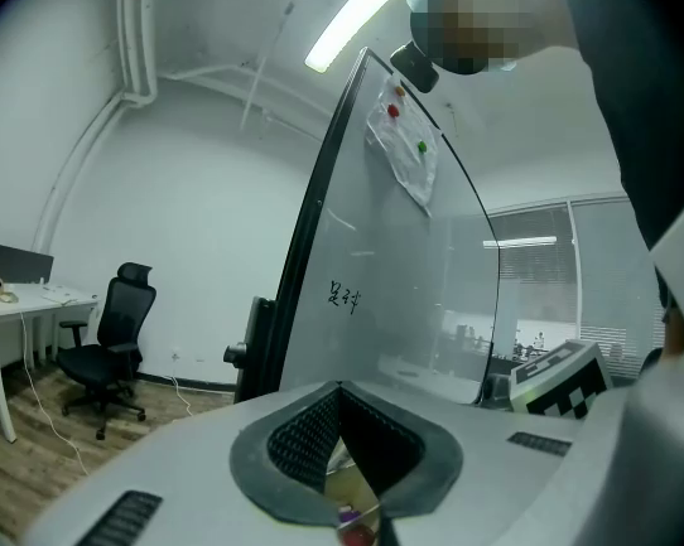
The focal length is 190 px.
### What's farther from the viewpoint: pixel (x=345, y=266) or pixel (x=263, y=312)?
Pixel (x=345, y=266)

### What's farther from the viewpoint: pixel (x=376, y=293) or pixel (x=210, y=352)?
Pixel (x=210, y=352)

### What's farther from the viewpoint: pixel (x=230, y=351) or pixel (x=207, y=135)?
Pixel (x=207, y=135)

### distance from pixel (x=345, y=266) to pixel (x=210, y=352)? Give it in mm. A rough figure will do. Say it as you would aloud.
Two thousand ninety-seven millimetres

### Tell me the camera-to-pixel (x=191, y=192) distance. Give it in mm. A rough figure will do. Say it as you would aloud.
One thousand five hundred forty-nine millimetres

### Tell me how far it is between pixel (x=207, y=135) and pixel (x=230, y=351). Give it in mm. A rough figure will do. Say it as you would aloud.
Two thousand five hundred sixty-seven millimetres

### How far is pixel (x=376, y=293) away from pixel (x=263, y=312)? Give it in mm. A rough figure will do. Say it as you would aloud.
One hundred fifty-five millimetres

